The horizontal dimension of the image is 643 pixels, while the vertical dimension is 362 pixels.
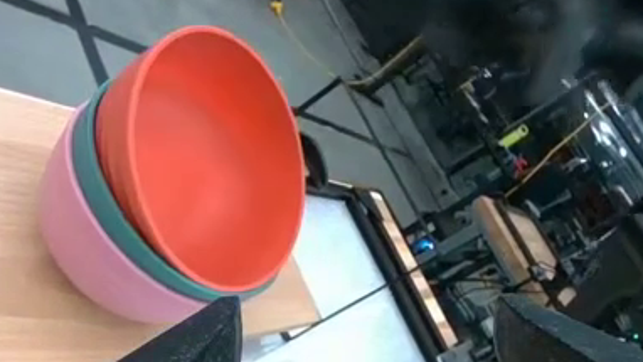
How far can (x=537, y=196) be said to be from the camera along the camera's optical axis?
140.29 inches

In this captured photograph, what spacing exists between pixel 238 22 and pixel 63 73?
5.089ft

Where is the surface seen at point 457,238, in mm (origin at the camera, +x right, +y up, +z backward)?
(539, -230, -2164)

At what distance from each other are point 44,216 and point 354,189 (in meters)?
0.638

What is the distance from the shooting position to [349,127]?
354.6 centimetres

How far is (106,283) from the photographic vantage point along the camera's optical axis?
234 mm

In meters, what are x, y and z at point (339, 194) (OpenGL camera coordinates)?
(0.026, -0.021, -0.821)

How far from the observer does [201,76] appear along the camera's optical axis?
31.0cm

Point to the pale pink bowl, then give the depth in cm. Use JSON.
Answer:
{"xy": [79, 246], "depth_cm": 22.8}

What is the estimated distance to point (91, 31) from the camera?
1.891m

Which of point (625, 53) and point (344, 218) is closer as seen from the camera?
point (625, 53)

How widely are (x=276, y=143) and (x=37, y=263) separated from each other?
0.503 feet

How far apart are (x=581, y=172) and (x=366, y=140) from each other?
4.563 feet

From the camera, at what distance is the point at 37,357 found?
0.268m

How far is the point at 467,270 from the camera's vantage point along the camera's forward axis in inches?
109.77

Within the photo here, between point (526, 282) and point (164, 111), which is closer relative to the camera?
point (164, 111)

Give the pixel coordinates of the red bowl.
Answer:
(204,154)

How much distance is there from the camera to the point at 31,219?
31.5cm

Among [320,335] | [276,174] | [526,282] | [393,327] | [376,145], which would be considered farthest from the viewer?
[376,145]

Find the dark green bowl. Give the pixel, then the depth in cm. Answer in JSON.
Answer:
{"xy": [118, 221], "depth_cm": 21.6}
